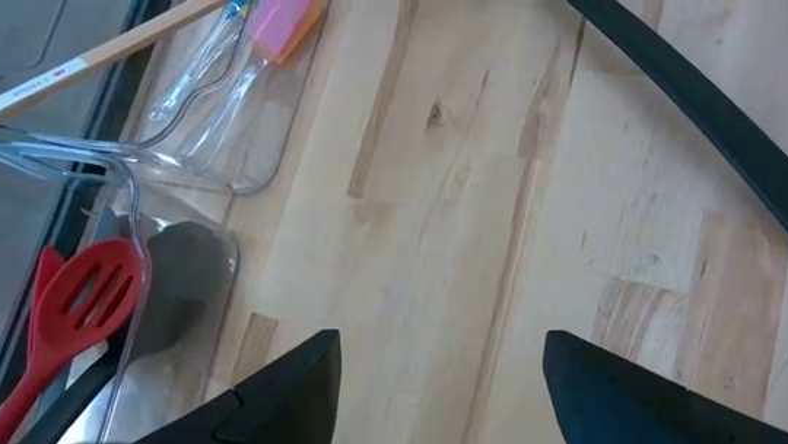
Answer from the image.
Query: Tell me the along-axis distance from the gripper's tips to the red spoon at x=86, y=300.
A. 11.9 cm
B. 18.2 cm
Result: B
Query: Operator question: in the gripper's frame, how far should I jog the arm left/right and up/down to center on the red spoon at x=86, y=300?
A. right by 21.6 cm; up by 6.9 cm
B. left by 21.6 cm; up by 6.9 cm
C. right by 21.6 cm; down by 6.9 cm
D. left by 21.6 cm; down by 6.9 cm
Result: D
